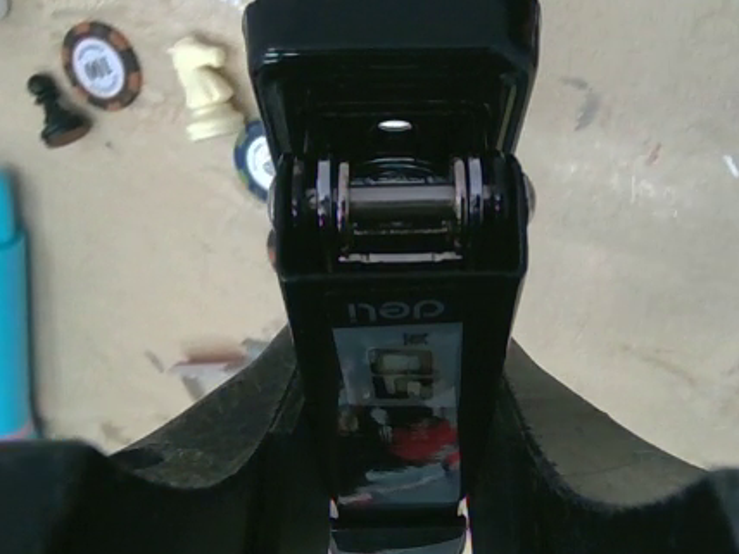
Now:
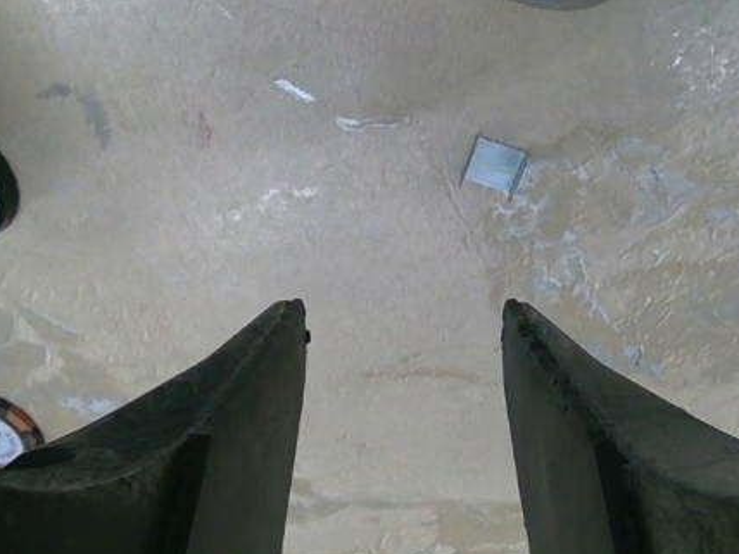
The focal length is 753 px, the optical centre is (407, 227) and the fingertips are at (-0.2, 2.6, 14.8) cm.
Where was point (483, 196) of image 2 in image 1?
out of view
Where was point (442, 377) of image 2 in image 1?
[674, 373]
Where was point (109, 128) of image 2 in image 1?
[591, 121]
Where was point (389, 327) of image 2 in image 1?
[666, 325]
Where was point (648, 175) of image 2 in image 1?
out of view
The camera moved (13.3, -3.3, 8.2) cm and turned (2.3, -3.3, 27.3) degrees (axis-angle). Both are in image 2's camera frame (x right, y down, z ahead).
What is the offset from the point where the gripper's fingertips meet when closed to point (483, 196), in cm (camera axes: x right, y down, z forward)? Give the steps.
Match in image 1: out of view, so can't triangulate
Depth: about 18.3 cm
Right of the camera = (x - centre x) * depth / focal length = (483 - 407) * 18.3 / 753 = 1.8 cm
Down from the camera = (y - centre y) * depth / focal length = (196 - 227) * 18.3 / 753 = -0.8 cm
From the fingertips = (right, down, depth) - fingertips = (1.8, -0.8, 18.3) - (-0.2, 2.6, 14.8) = (2.0, -3.4, 3.5) cm
Between the fingers? no
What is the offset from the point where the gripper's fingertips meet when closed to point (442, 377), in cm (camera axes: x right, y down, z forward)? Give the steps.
Match in image 1: (674, 373)
Lens distortion: small
Without the rotation = (674, 373) rotated by (-2.3, 3.3, -27.3) degrees = (770, 254)
Disparity in x = 770 - 442 = 328 px
Pixels from centre = 770 - 407 = 363 px
Depth = (focal length * move right - pixels from centre * move ahead) / disparity = (753 * 13.3 - 363 * 8.2) / 328 = (10014.9 - 2976.6) / 328 = 7038.3 / 328 = 21.5 cm
Right of the camera = (x - centre x) * depth / focal length = (442 - 407) * 21.5 / 753 = 1.0 cm
Down from the camera = (y - centre y) * depth / focal length = (377 - 227) * 21.5 / 753 = 4.3 cm
From the fingertips = (right, down, depth) - fingertips = (1.0, 4.3, 21.5) - (-0.2, 2.6, 14.8) = (1.2, 1.7, 6.7) cm
Between the fingers? no
